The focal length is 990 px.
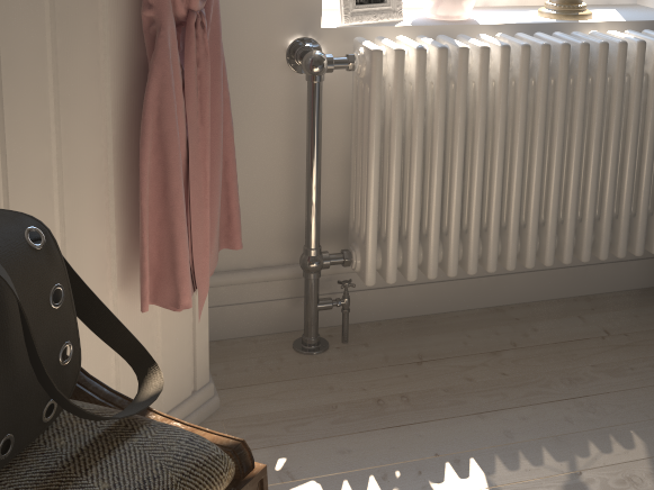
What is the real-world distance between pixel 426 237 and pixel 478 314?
1.07 ft

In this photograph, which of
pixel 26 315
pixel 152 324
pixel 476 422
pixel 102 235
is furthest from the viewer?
pixel 476 422

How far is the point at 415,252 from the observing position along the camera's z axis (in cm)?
216

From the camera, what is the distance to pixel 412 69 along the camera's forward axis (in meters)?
2.02

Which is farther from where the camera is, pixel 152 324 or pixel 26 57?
pixel 152 324

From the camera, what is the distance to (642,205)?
227 cm

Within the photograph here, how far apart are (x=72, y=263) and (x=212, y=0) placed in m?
0.50

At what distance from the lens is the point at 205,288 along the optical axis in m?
1.79

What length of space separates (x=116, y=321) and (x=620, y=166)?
1500mm

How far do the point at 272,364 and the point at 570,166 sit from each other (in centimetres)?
78

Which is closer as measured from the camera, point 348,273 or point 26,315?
point 26,315

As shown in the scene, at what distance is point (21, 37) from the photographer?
1380 millimetres

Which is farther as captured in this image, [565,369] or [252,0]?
[565,369]

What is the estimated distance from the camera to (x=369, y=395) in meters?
2.06

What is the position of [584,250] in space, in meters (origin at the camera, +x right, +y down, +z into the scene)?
(0.59, 0.01, 2.28)

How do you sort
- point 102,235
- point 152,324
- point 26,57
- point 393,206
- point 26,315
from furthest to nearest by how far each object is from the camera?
point 393,206
point 152,324
point 102,235
point 26,57
point 26,315

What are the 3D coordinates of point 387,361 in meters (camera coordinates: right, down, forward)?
(0.13, 0.25, 2.19)

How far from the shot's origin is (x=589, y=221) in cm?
225

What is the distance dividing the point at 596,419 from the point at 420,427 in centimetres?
35

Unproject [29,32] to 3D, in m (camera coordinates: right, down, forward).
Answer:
(-0.42, -0.30, 1.39)

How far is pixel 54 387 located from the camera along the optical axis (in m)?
0.94

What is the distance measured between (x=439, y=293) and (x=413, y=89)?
1.88 feet

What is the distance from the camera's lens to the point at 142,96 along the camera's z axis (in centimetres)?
163
